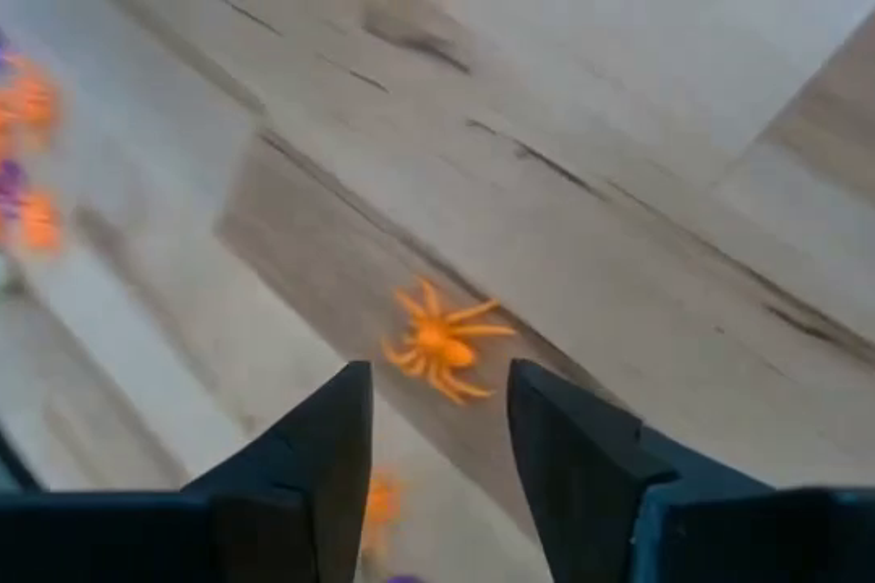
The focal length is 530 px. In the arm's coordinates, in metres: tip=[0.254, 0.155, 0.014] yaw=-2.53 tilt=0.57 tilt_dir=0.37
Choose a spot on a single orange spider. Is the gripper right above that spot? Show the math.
Single orange spider: pixel (439, 344)
Where the gripper would land: (489, 351)
Error right in the image ~ -0.012 m
Error up in the image ~ 0.000 m
Image right, in the arm's axes = (cos(yaw), sin(yaw)) = (cos(-2.53), sin(-2.53)) = (-0.819, -0.574)
Image up, in the arm's axes = (-sin(yaw), cos(yaw)) = (0.574, -0.819)
Move = error right * image right + error up * image up = -0.012 * (-0.819, -0.574) + 0.000 * (0.574, -0.819) = (0.010, 0.007) m
Goal = tip + move = (0.254, 0.155) + (0.010, 0.007) = (0.264, 0.162) m
Distance to move = sqrt(0.010**2 + 0.007**2) = 0.012 m
Lined up (within 0.02 m)? 0.012 < 0.02, so yes
